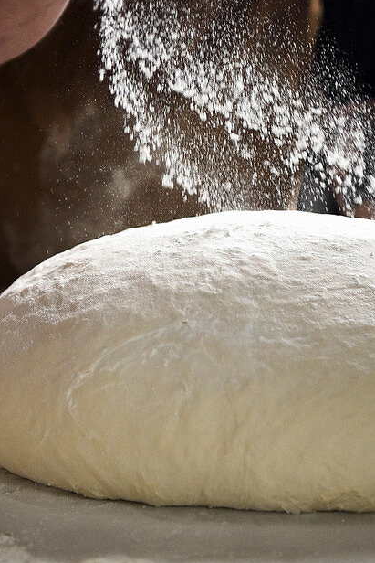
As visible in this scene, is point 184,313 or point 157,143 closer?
point 184,313

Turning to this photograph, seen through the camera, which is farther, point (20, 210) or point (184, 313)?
point (20, 210)

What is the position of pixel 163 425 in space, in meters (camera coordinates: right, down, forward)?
(-0.02, 0.12, 0.74)

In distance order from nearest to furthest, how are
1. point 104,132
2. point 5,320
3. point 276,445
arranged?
1. point 276,445
2. point 5,320
3. point 104,132

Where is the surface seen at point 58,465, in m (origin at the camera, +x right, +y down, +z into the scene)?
(-0.11, 0.16, 0.78)

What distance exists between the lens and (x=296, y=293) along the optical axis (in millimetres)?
780

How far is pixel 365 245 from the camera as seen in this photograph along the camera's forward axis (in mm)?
843

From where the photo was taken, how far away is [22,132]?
3.52 ft

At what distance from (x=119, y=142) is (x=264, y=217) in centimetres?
20

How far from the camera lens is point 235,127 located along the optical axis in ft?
3.27

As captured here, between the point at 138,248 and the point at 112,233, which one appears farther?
the point at 112,233

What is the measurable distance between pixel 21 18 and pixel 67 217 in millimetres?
235

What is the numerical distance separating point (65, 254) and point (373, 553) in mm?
431

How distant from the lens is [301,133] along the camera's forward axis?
39.5 inches

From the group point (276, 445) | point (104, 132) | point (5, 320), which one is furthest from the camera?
point (104, 132)

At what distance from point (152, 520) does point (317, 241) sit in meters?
0.29

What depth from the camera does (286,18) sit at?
0.99 metres

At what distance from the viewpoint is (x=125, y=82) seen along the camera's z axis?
99 centimetres

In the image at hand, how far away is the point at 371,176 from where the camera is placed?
1.03 meters

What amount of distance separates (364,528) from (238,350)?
0.17 metres

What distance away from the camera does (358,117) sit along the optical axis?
3.33 ft

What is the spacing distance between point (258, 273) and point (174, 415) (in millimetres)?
149

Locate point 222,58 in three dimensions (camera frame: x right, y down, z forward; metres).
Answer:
(0.04, -0.24, 0.98)
